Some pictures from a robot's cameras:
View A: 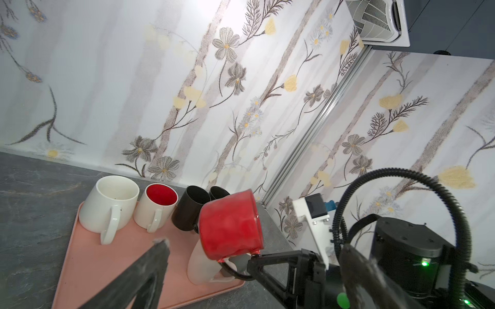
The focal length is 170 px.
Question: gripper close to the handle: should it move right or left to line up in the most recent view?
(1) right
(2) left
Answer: 2

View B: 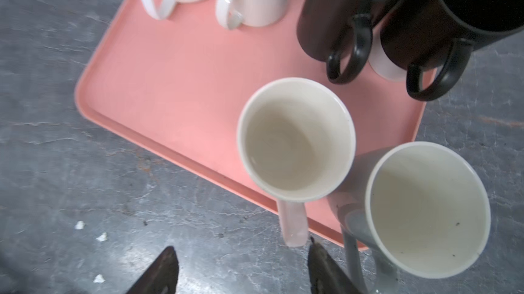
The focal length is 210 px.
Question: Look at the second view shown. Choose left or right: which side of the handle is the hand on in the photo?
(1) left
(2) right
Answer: 1

